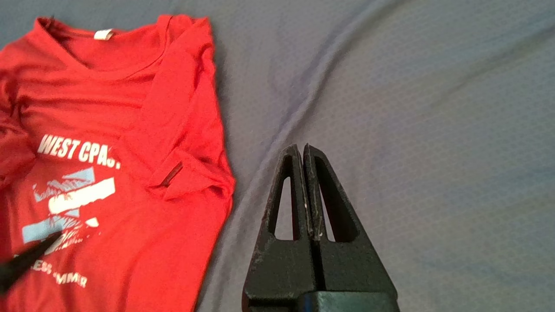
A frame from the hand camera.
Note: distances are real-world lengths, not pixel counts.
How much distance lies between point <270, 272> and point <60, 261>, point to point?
The distance separating point <270, 272> and point <60, 261> is roughly 406 millimetres.
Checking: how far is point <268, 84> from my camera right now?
The range from the camera to point <268, 84> is 334 millimetres.
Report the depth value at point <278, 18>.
The camera's distance to point <278, 18> comes out to 344 millimetres.
